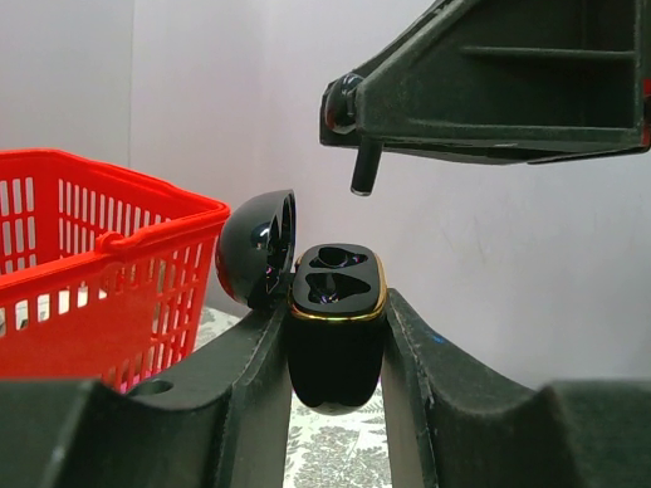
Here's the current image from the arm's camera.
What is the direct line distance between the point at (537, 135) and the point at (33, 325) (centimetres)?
36.6cm
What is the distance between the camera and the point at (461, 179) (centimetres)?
63.3cm
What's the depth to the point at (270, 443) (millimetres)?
93mm
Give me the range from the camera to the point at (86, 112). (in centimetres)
73.7cm
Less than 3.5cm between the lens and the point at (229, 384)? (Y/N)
N
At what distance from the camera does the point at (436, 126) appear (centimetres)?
12.6cm
